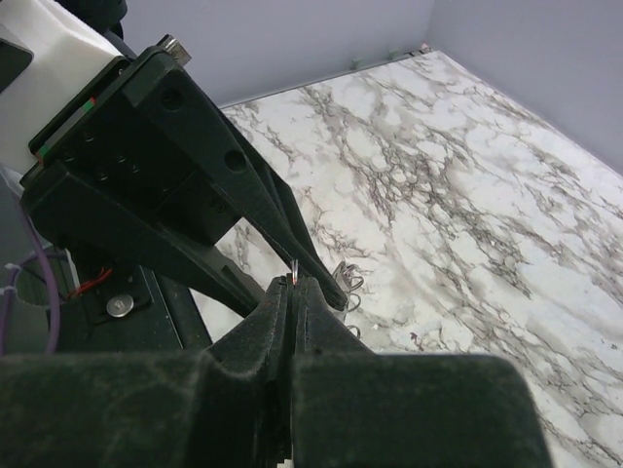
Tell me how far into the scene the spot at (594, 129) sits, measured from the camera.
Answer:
Roughly 667 millimetres.
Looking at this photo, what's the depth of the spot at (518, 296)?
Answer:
Roughly 491 millimetres.
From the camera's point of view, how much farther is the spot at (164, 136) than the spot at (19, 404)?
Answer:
Roughly 121 millimetres.
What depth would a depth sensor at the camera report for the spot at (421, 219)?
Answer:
Roughly 561 millimetres.
